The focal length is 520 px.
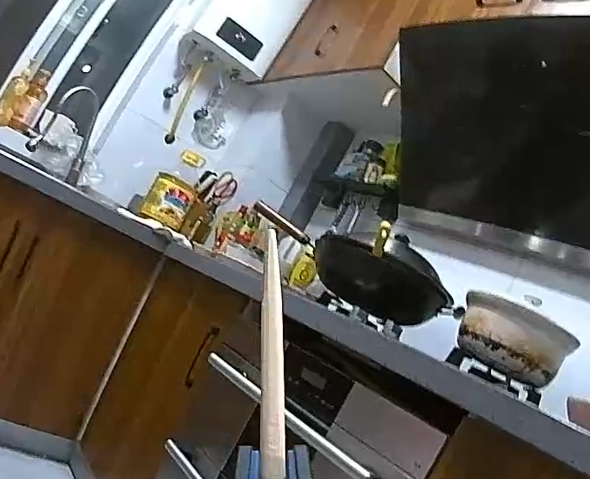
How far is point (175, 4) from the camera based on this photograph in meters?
2.057

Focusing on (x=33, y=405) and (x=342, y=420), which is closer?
(x=342, y=420)

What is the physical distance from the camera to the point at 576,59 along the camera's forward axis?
1.057m

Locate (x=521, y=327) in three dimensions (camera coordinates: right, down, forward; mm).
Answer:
(408, 143, 856)

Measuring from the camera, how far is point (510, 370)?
853 mm

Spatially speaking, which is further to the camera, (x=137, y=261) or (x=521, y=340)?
(x=137, y=261)

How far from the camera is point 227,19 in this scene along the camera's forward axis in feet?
6.181

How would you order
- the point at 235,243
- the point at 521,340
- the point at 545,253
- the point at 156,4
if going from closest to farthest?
the point at 521,340 < the point at 545,253 < the point at 235,243 < the point at 156,4

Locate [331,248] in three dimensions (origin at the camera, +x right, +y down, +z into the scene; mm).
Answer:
(85, 21, 1203)

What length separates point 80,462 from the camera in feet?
4.429

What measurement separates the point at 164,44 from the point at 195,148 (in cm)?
45.4

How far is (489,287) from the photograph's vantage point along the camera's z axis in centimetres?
135.6

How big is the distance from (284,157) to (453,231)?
807 millimetres

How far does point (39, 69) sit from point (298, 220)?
1188mm

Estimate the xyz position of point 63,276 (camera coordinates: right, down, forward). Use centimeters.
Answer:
(-63.7, 8.4, 132.6)

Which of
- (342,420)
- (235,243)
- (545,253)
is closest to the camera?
(342,420)

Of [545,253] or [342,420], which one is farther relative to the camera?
[545,253]

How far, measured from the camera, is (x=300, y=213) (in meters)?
2.017

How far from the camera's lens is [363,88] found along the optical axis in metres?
1.667

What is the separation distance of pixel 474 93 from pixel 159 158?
1209 millimetres

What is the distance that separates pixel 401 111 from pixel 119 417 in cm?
122.1

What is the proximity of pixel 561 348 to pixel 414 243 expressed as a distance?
0.789 metres

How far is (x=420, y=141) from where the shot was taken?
1.510 metres
